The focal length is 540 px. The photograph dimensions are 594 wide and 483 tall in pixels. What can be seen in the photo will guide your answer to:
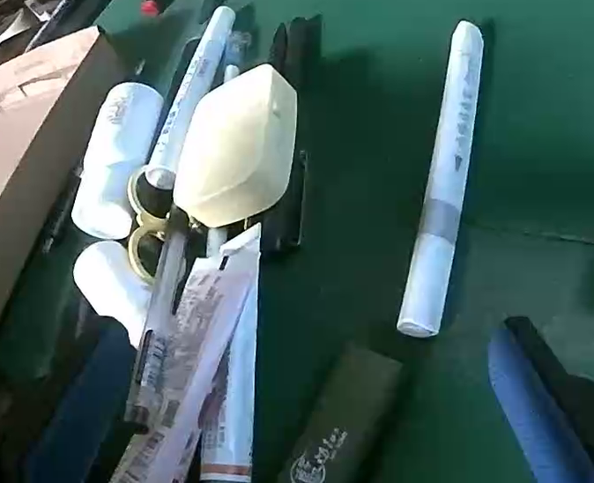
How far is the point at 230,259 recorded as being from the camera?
0.612 feet

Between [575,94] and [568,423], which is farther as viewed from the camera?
[575,94]

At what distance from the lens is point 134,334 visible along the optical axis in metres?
0.20

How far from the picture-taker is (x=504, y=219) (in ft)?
0.54

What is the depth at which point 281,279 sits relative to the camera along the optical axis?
0.645 feet

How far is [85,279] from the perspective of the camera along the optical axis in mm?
213

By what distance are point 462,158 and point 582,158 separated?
4.2 centimetres

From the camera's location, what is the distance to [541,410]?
84mm

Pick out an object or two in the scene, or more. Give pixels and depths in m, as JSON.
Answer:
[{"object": "white tube", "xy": [181, 376], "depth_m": 0.166}, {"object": "dark green cylinder", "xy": [326, 464], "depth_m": 0.142}, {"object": "white marker", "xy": [445, 182], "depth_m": 0.171}]

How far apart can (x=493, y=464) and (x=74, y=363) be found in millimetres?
106

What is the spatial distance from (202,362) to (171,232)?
0.07 meters

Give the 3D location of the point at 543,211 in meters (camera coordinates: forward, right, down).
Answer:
(0.159, 0.078, -0.008)

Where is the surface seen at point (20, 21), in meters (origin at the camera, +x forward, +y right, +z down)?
(2.212, -1.346, -1.019)

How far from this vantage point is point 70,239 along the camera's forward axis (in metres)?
0.28

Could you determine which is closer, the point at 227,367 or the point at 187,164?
the point at 227,367

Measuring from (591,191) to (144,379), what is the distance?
0.512 feet

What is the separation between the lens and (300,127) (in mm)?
235

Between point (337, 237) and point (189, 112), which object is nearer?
point (337, 237)
